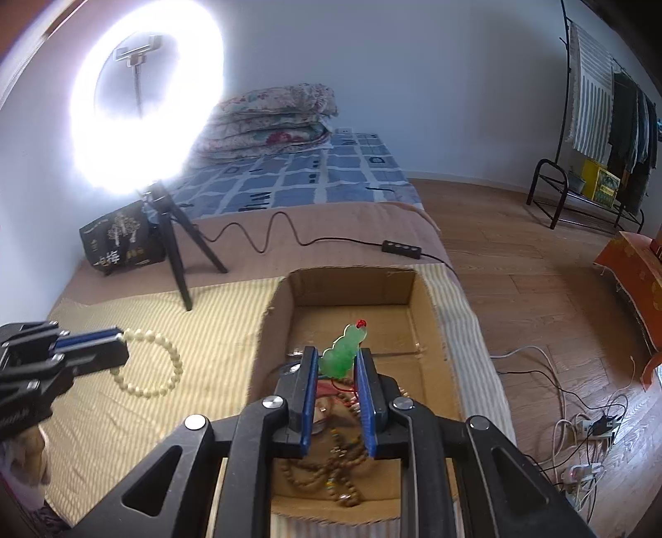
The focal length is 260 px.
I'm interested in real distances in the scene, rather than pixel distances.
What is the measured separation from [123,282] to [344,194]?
1.906 feet

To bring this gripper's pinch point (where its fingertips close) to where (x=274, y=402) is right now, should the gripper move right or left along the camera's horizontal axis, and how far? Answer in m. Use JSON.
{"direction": "left", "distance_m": 0.021}

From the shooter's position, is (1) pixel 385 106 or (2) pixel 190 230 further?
(1) pixel 385 106

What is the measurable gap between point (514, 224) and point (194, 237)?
4.750ft

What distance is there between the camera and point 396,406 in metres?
0.077

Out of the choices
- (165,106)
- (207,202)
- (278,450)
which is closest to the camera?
(278,450)

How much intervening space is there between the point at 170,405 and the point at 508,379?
2.449ft

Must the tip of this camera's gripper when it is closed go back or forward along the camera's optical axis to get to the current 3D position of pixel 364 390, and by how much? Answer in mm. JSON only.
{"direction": "back", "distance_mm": 40}

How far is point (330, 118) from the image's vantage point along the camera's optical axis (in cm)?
93.4

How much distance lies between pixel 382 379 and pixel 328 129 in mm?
1101

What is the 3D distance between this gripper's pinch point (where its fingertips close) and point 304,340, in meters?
0.175

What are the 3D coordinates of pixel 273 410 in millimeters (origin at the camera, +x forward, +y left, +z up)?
(74, 19, -39)

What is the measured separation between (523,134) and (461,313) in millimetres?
1791

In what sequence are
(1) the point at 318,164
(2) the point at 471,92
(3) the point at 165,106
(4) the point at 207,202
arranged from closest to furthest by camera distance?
(3) the point at 165,106, (4) the point at 207,202, (1) the point at 318,164, (2) the point at 471,92

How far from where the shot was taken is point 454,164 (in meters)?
1.434

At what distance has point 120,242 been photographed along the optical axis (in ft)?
1.319

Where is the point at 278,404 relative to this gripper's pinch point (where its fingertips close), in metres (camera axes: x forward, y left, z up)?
(-0.053, 0.019, -0.002)

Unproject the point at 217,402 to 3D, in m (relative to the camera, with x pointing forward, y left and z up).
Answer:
(0.248, 0.132, -0.131)

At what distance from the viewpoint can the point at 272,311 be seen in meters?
0.266

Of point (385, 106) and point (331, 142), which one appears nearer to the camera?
point (331, 142)

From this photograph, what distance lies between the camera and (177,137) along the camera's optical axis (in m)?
0.218

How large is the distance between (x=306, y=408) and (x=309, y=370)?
0.021 m

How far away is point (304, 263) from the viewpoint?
41.7 centimetres

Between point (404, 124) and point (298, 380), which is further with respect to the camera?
point (404, 124)

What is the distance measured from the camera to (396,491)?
0.563 ft

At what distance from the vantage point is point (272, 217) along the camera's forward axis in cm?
54.0

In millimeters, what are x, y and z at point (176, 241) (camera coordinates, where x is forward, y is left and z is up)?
(327, 236, 69)
